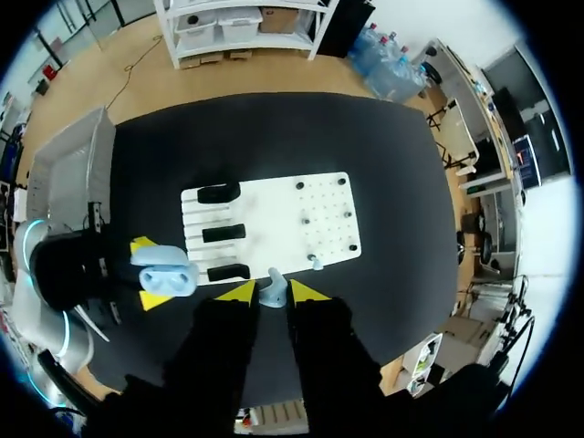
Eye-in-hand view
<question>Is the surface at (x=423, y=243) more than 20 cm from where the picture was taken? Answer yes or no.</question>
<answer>Yes</answer>
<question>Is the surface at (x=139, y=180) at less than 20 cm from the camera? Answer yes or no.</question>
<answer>No</answer>
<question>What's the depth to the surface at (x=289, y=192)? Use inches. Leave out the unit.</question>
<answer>12.5</answer>
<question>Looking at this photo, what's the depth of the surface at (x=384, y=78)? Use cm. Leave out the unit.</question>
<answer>109.9</answer>
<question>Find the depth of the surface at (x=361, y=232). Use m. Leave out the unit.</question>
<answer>0.339</answer>
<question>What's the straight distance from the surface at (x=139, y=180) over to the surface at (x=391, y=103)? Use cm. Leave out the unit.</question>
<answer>62.2</answer>
